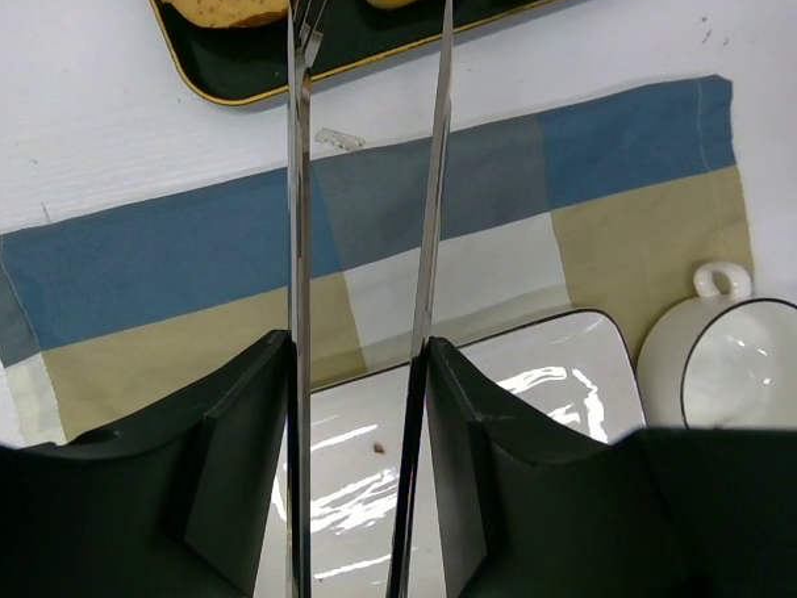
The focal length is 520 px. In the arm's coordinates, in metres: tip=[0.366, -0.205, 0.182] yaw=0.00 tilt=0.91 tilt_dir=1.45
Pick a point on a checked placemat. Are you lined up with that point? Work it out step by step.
Checked placemat: pixel (153, 270)
Where the gripper would land if lowered straight down: (326, 320)
Gap right in the picture: about -0.097 m
Gap up in the picture: about 0.029 m
Picture right, in the arm's axes = (cos(yaw), sin(yaw)) = (cos(0.00), sin(0.00)) = (1.000, 0.000)
Picture up, in the arm's axes = (-sin(yaw), cos(yaw)) = (0.000, 1.000)
Move = gap right * picture right + gap up * picture up = -0.097 * (1.000, 0.000) + 0.029 * (0.000, 1.000) = (-0.097, 0.029) m
Target = tip + move = (0.366, -0.205) + (-0.097, 0.029) = (0.269, -0.176) m
Length of the move = sqrt((-0.097)^2 + 0.029^2) = 0.101 m
Lined up (within 0.02 m)? 0.101 >= 0.02, so no
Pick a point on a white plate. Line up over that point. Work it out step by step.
White plate: pixel (534, 362)
Where the gripper would land if lowered straight down: (326, 320)
Gap right in the picture: about 0.124 m
Gap up in the picture: about -0.025 m
Picture right, in the arm's axes = (cos(yaw), sin(yaw)) = (cos(0.00), sin(0.00)) = (1.000, 0.000)
Picture up, in the arm's axes = (-sin(yaw), cos(yaw)) = (0.000, 1.000)
Move = gap right * picture right + gap up * picture up = 0.124 * (1.000, 0.000) + (-0.025) * (0.000, 1.000) = (0.124, -0.025) m
Target = tip + move = (0.366, -0.205) + (0.124, -0.025) = (0.490, -0.230) m
Length of the move = sqrt(0.124^2 + (-0.025)^2) = 0.126 m
Already lined up (within 0.02 m)? 0.126 >= 0.02, so no
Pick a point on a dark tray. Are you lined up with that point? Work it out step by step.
Dark tray: pixel (218, 88)
Where the gripper would land if lowered straight down: (326, 320)
Gap right in the picture: about -0.063 m
Gap up in the picture: about 0.135 m
Picture right, in the arm's axes = (cos(yaw), sin(yaw)) = (cos(0.00), sin(0.00)) = (1.000, 0.000)
Picture up, in the arm's axes = (-sin(yaw), cos(yaw)) = (0.000, 1.000)
Move = gap right * picture right + gap up * picture up = -0.063 * (1.000, 0.000) + 0.135 * (0.000, 1.000) = (-0.063, 0.135) m
Target = tip + move = (0.366, -0.205) + (-0.063, 0.135) = (0.303, -0.070) m
Length of the move = sqrt((-0.063)^2 + 0.135^2) = 0.149 m
Lined up (within 0.02 m)? 0.149 >= 0.02, so no
